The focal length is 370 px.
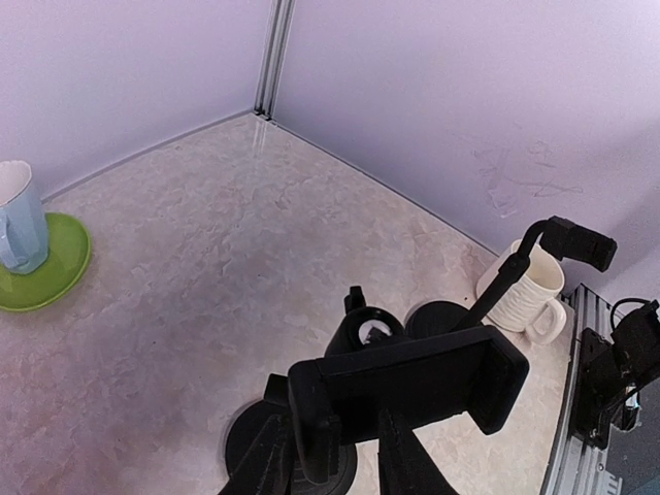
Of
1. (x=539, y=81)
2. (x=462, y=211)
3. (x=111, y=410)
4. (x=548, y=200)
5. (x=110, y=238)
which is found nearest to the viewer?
(x=111, y=410)

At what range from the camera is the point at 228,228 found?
0.451 meters

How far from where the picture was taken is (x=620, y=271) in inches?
19.69

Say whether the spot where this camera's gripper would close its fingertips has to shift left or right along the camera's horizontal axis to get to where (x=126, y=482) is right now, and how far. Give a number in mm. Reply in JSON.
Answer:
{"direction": "left", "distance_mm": 168}

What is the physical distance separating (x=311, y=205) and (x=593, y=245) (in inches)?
14.73

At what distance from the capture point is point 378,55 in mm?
567

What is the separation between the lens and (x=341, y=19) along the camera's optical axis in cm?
56.6

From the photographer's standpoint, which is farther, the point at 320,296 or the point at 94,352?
the point at 320,296

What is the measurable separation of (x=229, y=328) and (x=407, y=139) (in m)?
0.455

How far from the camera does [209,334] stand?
1.121ft

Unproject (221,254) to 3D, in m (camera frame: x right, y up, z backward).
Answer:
(-0.130, -0.007, -0.418)

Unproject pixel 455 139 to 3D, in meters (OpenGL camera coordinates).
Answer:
(0.210, 0.183, -0.575)

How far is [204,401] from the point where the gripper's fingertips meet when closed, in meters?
0.244

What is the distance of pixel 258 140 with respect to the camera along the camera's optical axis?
0.621 meters

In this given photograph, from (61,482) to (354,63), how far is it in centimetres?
71.4

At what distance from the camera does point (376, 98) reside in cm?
61.5

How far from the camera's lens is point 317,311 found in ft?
1.294

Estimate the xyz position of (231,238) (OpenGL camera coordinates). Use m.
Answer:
(-0.124, 0.011, -0.441)

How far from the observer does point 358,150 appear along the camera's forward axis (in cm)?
69.3

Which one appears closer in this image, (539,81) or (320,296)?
(320,296)

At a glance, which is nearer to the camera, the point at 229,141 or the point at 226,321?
the point at 226,321

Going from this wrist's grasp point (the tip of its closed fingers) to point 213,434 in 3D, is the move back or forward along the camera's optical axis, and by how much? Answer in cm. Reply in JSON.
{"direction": "forward", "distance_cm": 17.9}

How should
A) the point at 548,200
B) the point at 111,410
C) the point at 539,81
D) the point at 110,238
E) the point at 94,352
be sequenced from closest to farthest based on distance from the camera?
the point at 111,410, the point at 94,352, the point at 110,238, the point at 539,81, the point at 548,200

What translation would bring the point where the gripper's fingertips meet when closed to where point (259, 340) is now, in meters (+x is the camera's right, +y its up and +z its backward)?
(-0.073, -0.042, -0.258)

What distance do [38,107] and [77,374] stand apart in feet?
1.113

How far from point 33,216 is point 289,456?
36.3 centimetres

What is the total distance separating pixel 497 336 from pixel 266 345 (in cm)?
28.5
